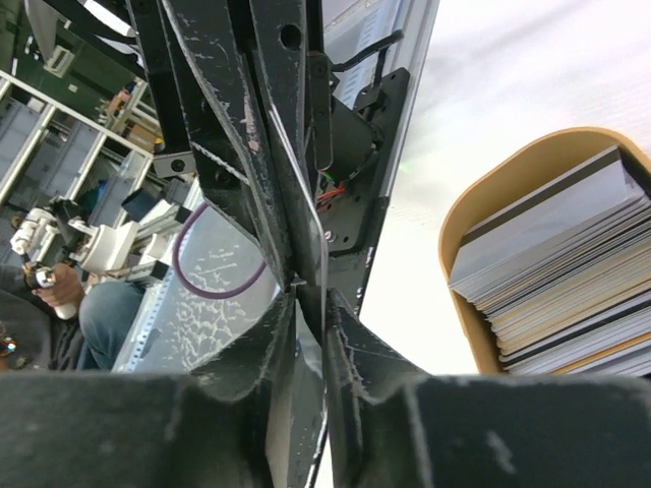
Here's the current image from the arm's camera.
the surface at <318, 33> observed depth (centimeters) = 18
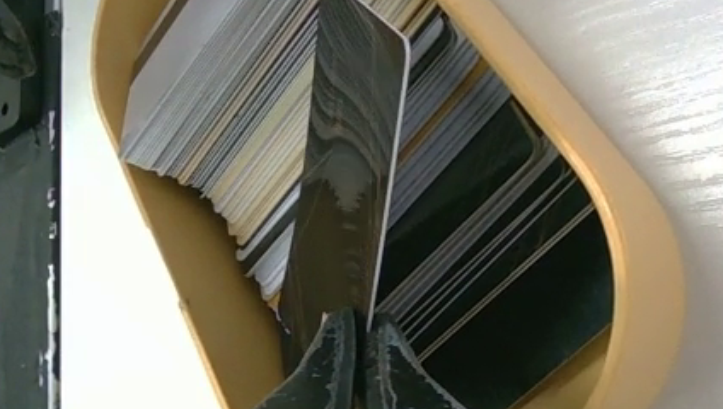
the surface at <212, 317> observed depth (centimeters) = 19
